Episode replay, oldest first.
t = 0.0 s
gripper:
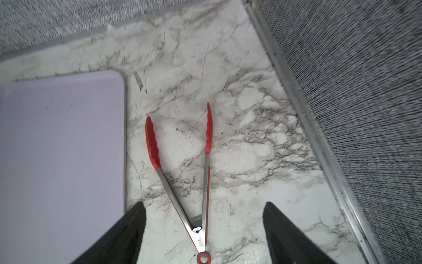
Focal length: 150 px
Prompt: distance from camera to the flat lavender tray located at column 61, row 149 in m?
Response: 0.288

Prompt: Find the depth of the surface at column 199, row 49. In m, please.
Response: 0.341

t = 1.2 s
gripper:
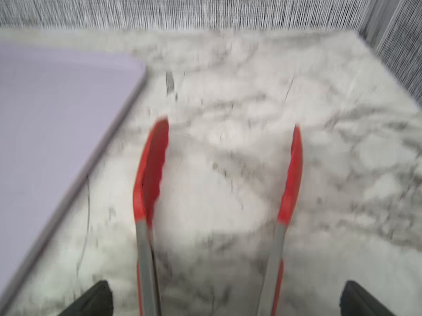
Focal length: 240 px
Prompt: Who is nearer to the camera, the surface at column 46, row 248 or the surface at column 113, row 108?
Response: surface at column 46, row 248

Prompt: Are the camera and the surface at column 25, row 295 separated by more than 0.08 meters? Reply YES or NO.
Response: YES.

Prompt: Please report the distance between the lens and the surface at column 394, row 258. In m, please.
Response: 0.154

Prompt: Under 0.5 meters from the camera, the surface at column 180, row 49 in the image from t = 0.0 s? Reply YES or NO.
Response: YES.

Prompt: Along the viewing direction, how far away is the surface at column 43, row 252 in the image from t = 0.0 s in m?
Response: 0.248

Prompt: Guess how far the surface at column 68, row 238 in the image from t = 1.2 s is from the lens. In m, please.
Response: 0.172

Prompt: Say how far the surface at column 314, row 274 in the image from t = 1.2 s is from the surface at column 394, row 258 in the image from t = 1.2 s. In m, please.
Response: 0.060

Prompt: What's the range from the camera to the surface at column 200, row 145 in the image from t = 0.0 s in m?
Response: 0.290

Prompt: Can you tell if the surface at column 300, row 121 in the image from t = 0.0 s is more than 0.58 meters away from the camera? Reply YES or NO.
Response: NO.

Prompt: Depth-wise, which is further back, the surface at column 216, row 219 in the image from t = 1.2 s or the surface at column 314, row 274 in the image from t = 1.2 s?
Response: surface at column 216, row 219 in the image from t = 1.2 s

